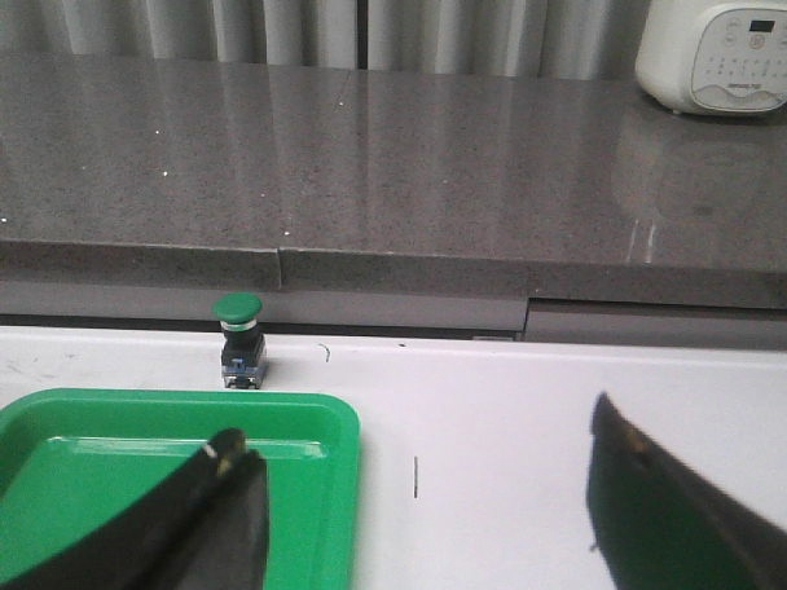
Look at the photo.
Along the viewing direction, how far away is the green button near x=237, y=307? Use cm. Number only.
Answer:
51.0
Advance the TCP 50 cm along its approach direction: would it remain short of the green tray near x=82, y=452? (Y/N)
Answer:
N
How far to the left or right of where the gripper is pointing is the green button near x=237, y=307? Use cm. Number only. Count right as positive.
Answer:
-14.4
Is the green tray near x=82, y=452 to the gripper's left or to its right?
Answer:
left
